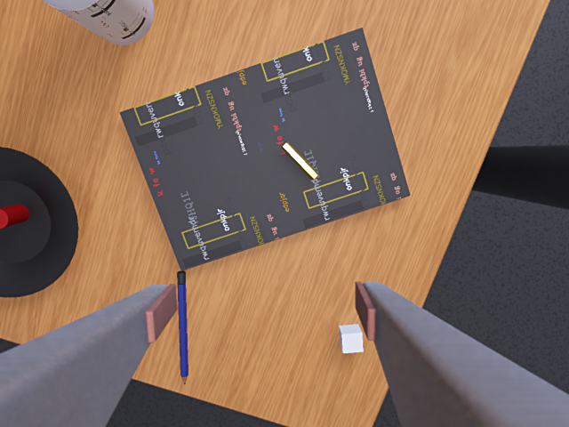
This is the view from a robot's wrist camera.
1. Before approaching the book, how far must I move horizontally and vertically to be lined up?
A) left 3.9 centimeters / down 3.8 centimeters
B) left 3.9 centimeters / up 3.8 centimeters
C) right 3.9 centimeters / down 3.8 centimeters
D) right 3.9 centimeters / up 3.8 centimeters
B)
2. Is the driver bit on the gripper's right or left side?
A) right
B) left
A)
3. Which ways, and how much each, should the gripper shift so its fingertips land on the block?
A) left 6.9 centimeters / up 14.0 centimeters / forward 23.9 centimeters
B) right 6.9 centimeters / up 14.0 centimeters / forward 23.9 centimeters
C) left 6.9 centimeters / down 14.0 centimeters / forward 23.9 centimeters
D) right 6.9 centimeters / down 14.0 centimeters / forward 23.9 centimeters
D)
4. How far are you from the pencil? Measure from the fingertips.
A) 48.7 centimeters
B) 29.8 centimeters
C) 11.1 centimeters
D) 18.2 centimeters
B)
